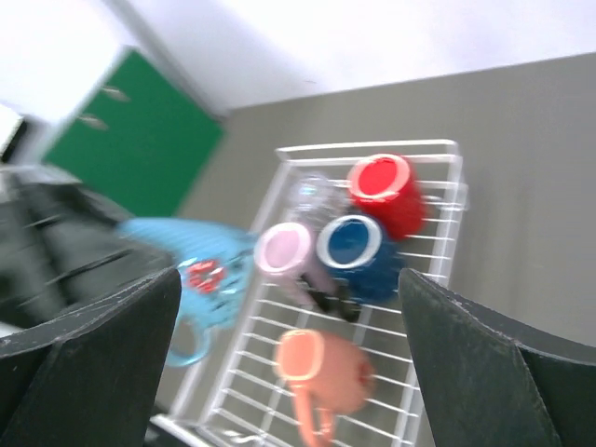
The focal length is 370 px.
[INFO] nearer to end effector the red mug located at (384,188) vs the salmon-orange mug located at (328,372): The salmon-orange mug.
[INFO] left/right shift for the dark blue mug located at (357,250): Right 71 mm.
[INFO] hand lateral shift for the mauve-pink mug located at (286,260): Left 10 mm.
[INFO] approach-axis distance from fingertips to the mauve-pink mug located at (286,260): 177 mm.
